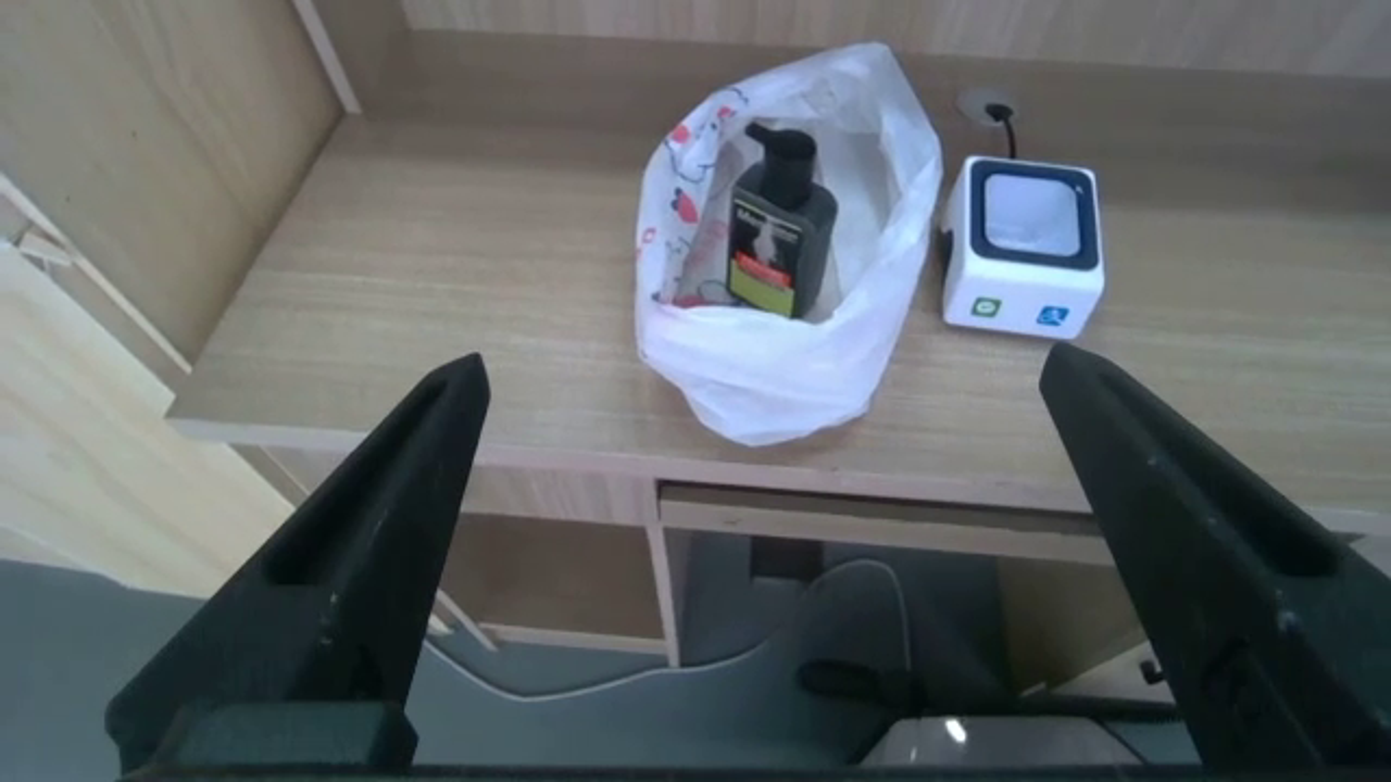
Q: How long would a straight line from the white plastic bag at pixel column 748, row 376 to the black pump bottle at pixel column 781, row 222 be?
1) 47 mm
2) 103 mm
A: 2
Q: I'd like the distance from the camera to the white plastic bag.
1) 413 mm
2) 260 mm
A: 1
